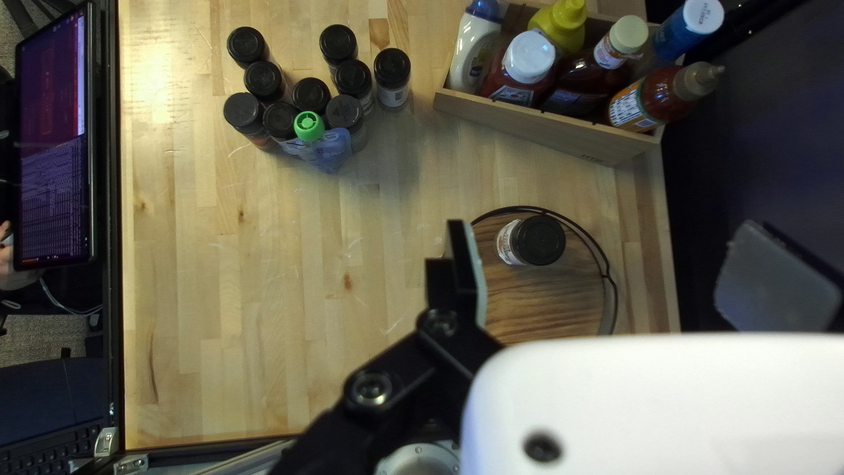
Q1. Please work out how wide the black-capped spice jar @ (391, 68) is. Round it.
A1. 0.04 m

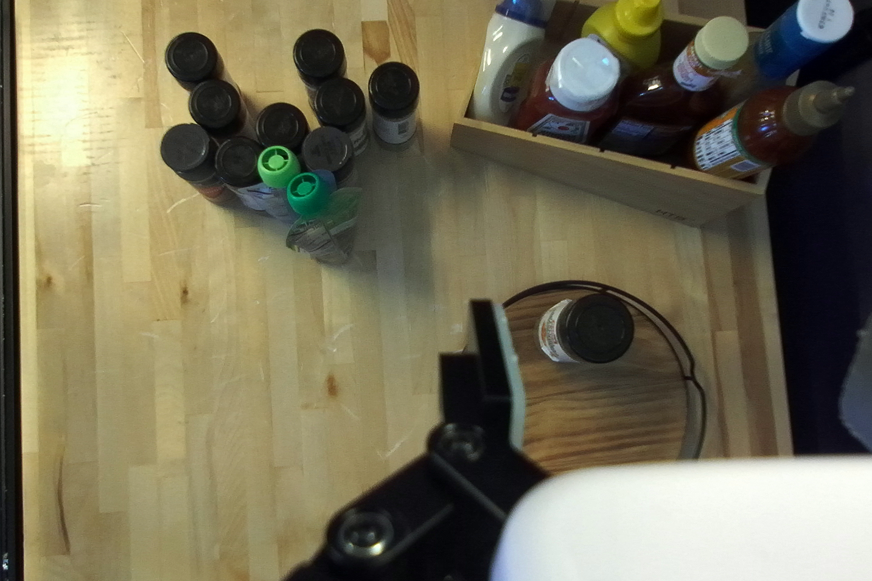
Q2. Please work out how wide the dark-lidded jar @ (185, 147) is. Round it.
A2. 0.04 m

